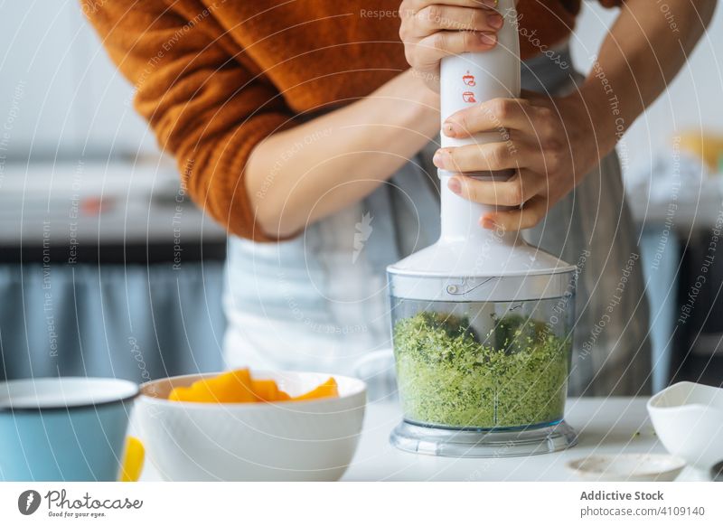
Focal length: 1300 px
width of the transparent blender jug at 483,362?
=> It measures about 112 mm.
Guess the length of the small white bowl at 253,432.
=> About 132 mm.
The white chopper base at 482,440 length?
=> around 123 mm
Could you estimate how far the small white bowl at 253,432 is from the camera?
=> Looks like 764 mm.
